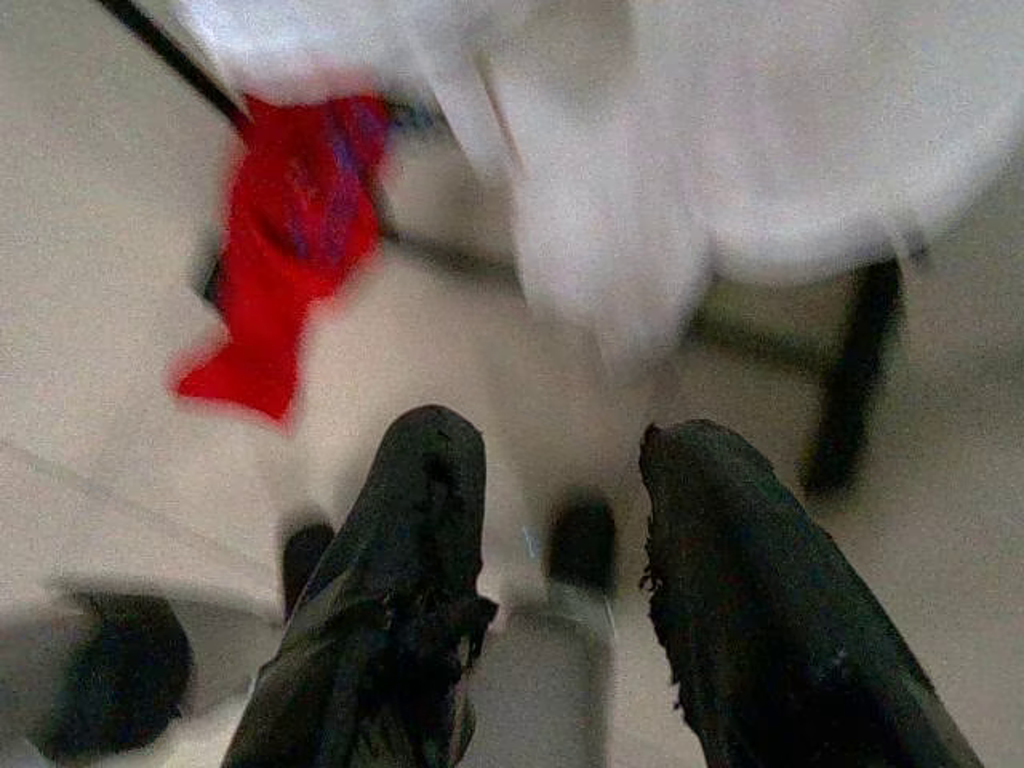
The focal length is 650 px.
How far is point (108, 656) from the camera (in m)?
0.347
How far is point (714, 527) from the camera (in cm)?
7.3
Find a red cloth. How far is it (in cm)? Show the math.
Position in the image: (300, 215)
Endpoints: (228, 233), (355, 267)
Span in the image = sqrt((355 - 228)**2 + (267 - 233)**2) = 131 px
True span ~ 14.4 cm
Depth = focal length * true span / span in the image = 650 * 14.4 / 131 = 71.5 cm
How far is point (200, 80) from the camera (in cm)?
61.4
